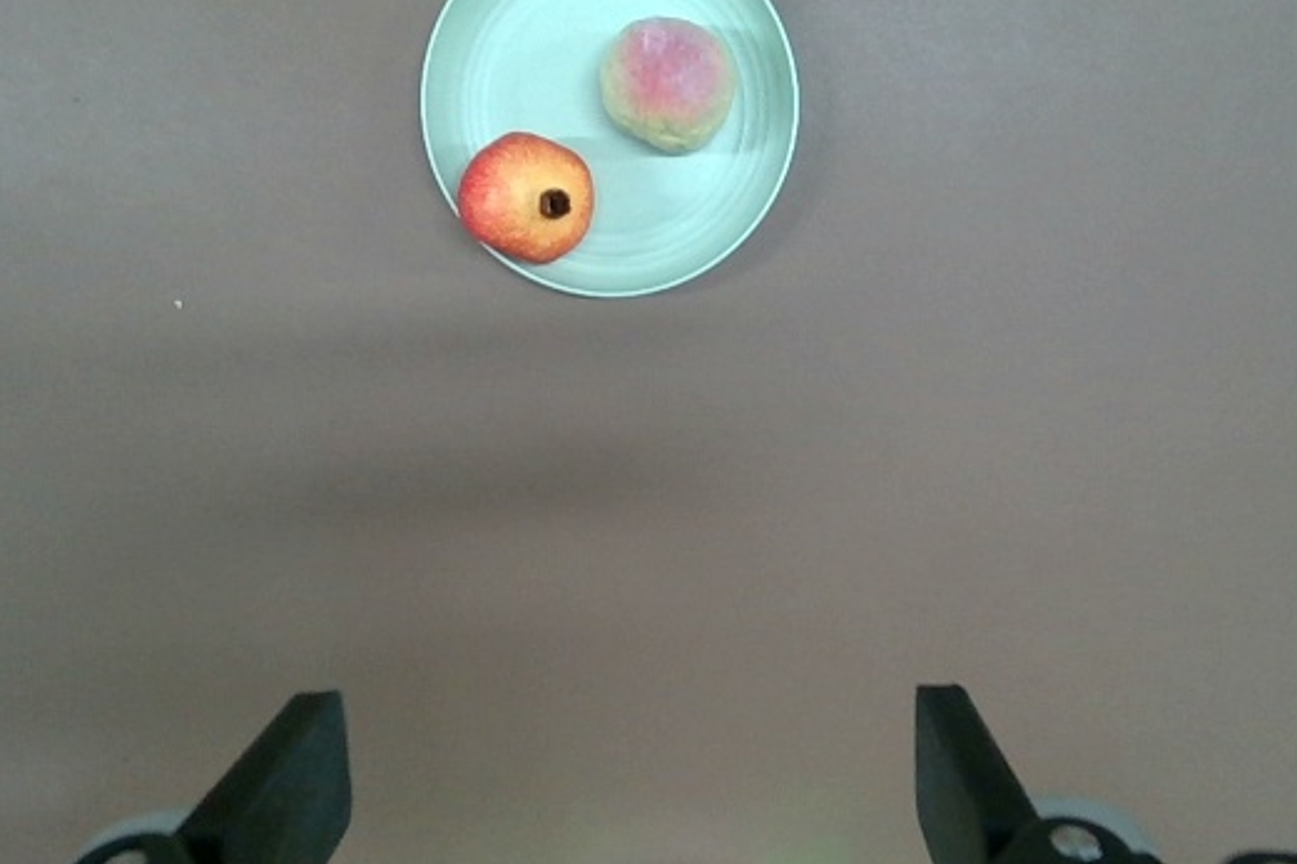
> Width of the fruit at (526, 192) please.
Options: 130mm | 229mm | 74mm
74mm
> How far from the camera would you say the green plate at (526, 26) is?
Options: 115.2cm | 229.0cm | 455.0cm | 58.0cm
58.0cm
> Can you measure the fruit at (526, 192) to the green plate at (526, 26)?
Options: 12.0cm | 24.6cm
12.0cm
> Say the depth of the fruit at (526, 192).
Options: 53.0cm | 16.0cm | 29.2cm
53.0cm
